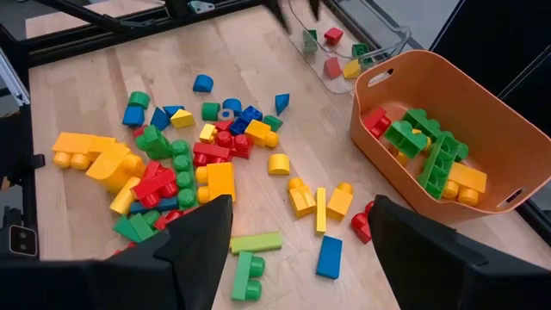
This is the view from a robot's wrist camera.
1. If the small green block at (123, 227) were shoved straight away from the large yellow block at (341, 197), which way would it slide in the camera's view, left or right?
left
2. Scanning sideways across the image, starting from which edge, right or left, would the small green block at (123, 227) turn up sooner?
left
